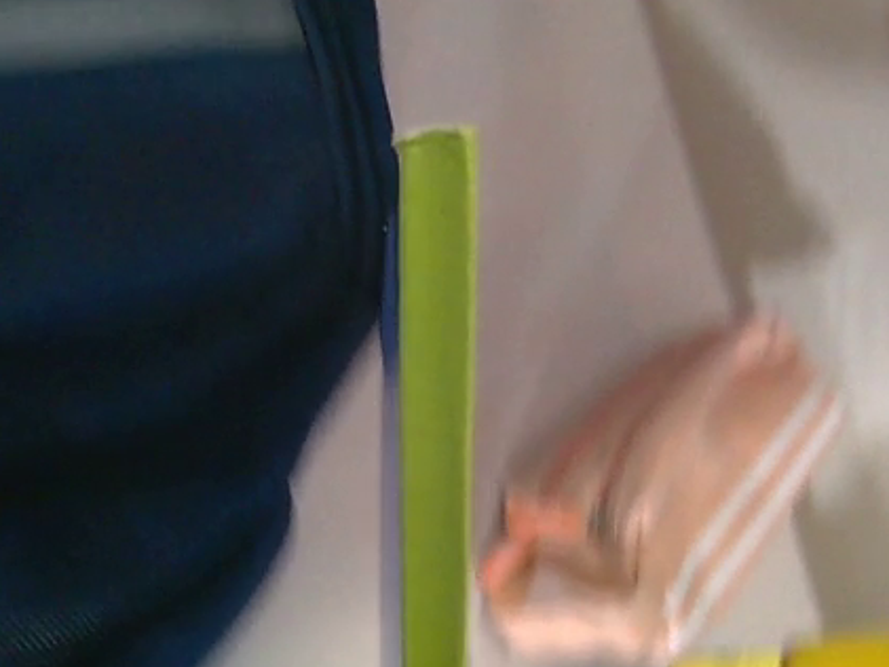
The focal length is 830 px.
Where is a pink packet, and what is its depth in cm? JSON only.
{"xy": [638, 524], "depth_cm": 31.8}
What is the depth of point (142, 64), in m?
0.205
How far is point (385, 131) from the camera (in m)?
0.255
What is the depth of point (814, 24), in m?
0.543
